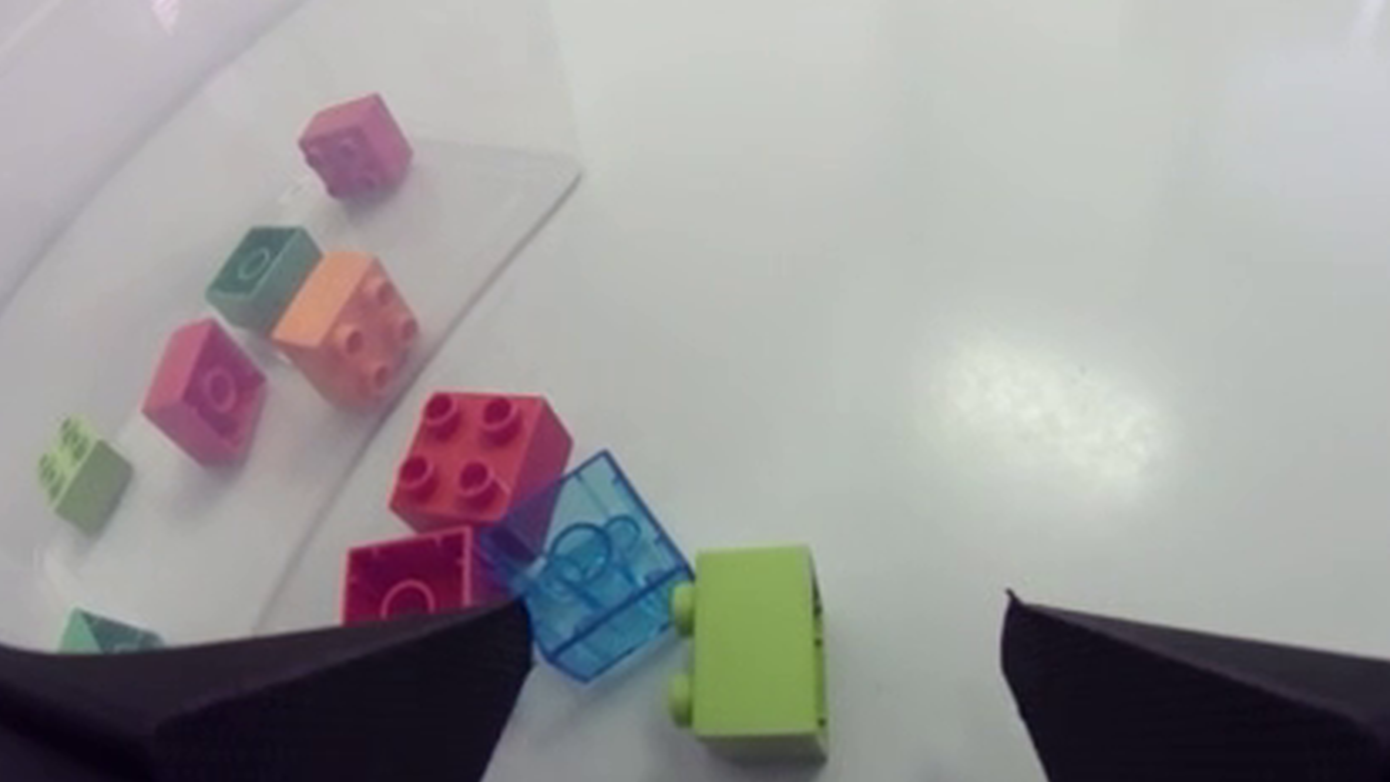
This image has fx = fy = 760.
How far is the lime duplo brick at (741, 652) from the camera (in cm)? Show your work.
True size ~ 2.1 cm
Edges: (689, 652), (824, 652)
Size in pixels = 824 - 689 = 135 px
Depth = focal length * true size / size in pixels = 760 * 2.1 / 135 = 11.8 cm
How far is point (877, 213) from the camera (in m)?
0.207
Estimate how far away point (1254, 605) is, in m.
0.133
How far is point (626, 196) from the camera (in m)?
0.227
